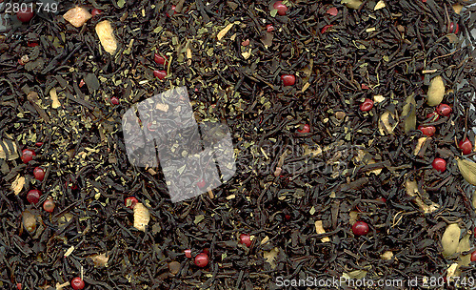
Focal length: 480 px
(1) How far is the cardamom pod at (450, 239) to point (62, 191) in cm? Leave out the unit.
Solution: 13.6
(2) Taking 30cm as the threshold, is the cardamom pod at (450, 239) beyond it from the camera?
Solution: Nope
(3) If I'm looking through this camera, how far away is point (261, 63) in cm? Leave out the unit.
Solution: 16.9
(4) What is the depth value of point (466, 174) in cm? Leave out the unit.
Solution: 16.9
